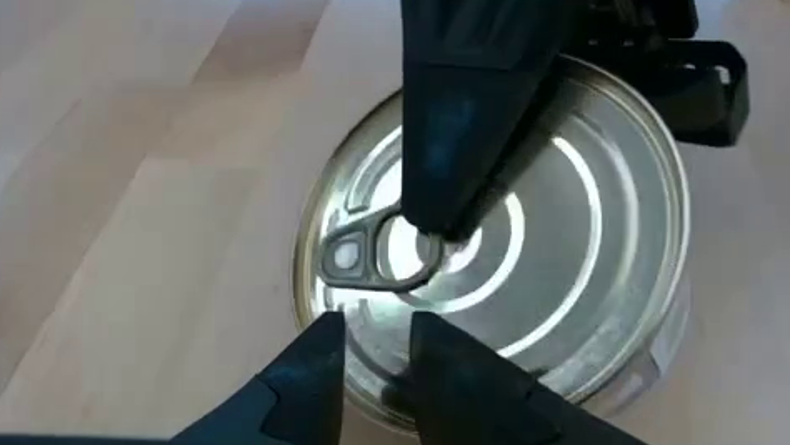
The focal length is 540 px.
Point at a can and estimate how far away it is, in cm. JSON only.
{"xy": [560, 282], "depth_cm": 11.4}
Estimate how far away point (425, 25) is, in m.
0.122
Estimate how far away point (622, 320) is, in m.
0.105
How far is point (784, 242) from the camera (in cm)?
17.9
